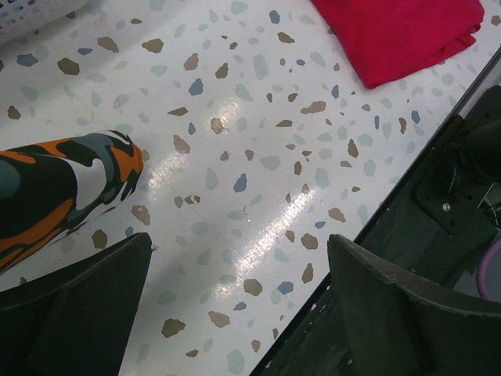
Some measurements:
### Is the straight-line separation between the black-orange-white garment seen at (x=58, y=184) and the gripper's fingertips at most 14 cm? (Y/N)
Y

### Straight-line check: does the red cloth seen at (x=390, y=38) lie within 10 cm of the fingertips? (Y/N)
N

